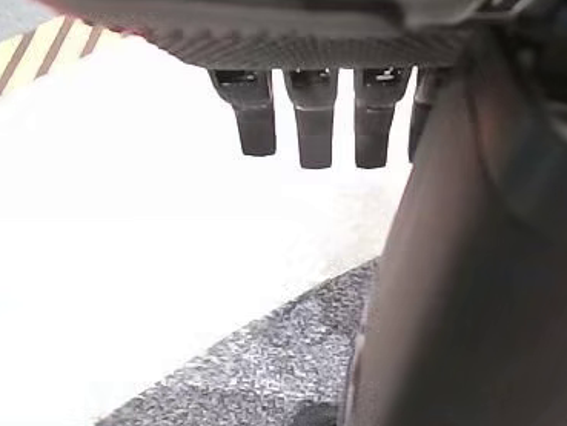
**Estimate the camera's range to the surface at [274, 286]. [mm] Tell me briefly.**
The distance from the camera to the surface at [274, 286] is 490 mm.

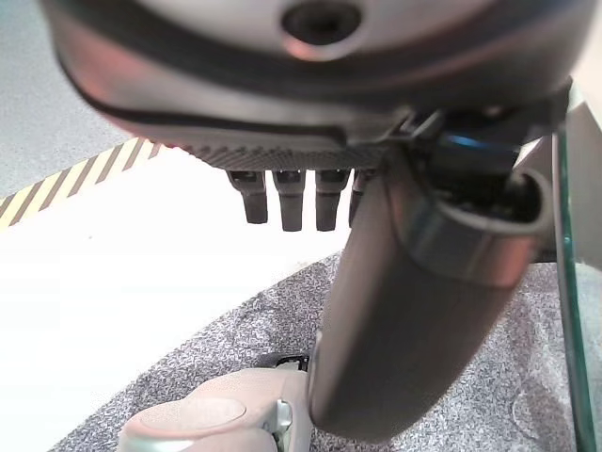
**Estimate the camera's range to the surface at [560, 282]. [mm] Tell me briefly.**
The distance from the camera to the surface at [560, 282] is 180 mm.

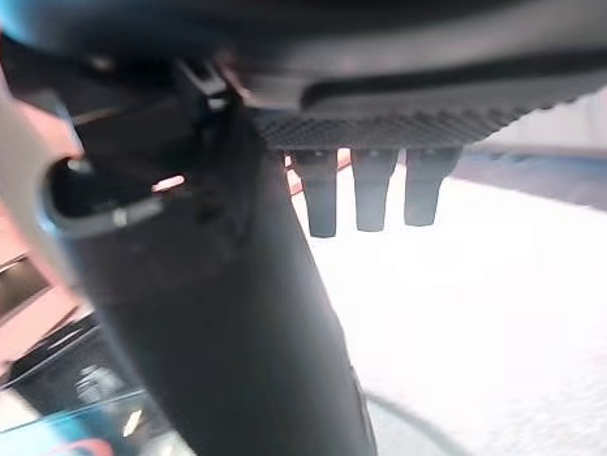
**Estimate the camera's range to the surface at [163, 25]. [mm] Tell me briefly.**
The distance from the camera to the surface at [163, 25] is 49 mm.

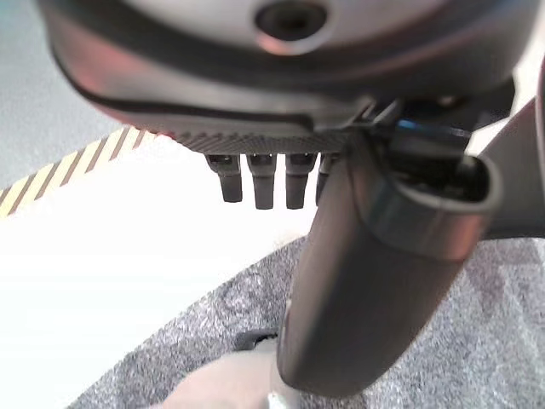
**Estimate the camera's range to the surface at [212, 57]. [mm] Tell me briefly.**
The distance from the camera to the surface at [212, 57] is 51 mm.

